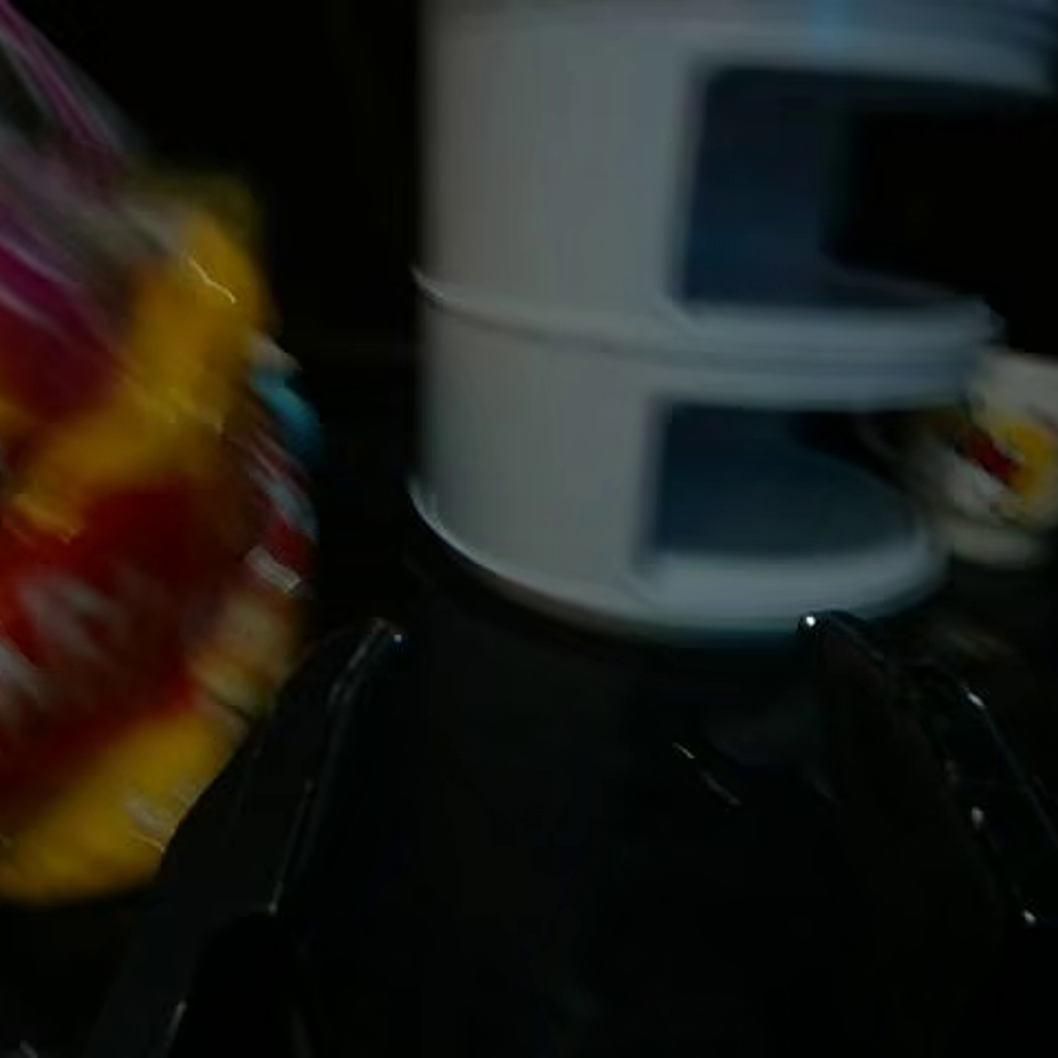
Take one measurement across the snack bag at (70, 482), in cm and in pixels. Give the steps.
Actual size ≈ 19.7 cm
Edges: (70, 71), (70, 898)
Size in pixels = 898 − 71 = 827 px
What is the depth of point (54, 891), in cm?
21.8
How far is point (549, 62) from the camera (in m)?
0.287
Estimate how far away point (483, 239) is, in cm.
33.1
